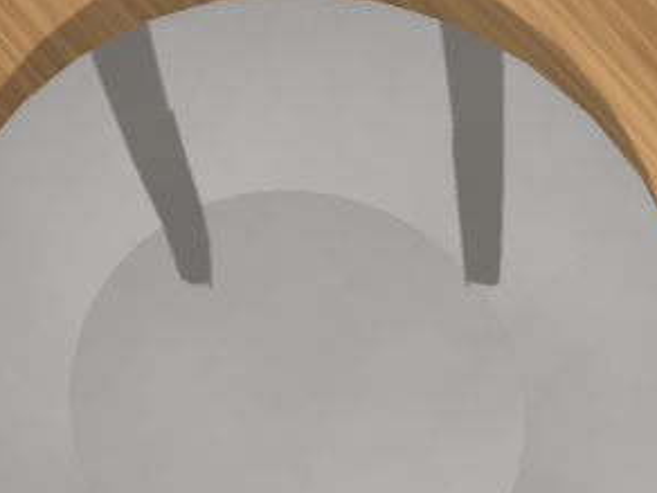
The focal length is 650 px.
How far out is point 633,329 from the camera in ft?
0.498

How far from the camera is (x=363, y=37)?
0.152 meters

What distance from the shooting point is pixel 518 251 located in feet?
0.519

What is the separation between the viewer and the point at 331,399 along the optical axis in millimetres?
169

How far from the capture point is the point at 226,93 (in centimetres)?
15.9

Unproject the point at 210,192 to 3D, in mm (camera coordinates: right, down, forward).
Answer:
(-31, -14, 168)

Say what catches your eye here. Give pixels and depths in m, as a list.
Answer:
- plate [309,352]: 0.169 m

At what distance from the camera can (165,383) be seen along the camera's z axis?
6.78 inches

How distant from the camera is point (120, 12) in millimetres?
173

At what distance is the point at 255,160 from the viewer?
0.165 m
